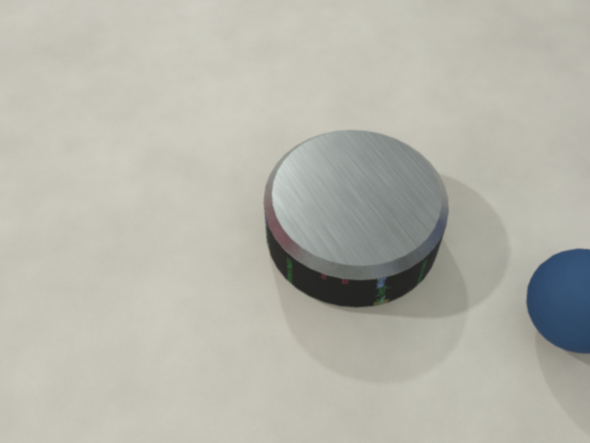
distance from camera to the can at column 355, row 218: 29.5cm
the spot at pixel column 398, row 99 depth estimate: 38.5cm
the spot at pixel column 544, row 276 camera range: 27.8cm
